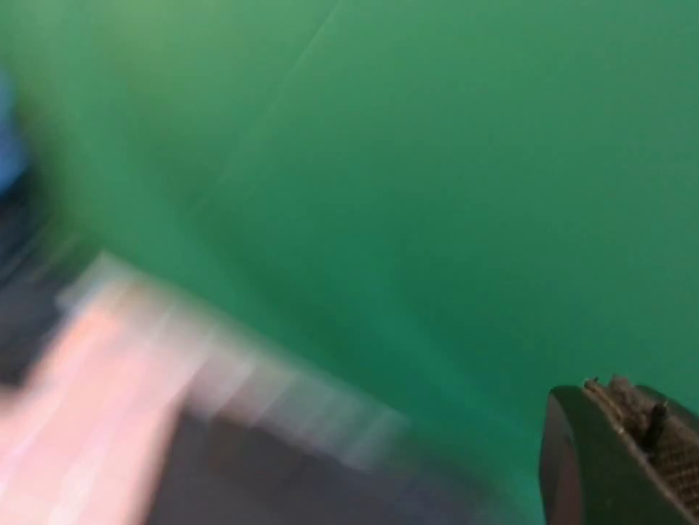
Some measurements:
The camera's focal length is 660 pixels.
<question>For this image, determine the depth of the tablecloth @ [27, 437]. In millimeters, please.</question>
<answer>441 mm</answer>
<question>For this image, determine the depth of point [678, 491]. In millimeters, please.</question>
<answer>90 mm</answer>
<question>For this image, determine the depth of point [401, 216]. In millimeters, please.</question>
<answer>595 mm</answer>
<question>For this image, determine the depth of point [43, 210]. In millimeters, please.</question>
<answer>586 mm</answer>
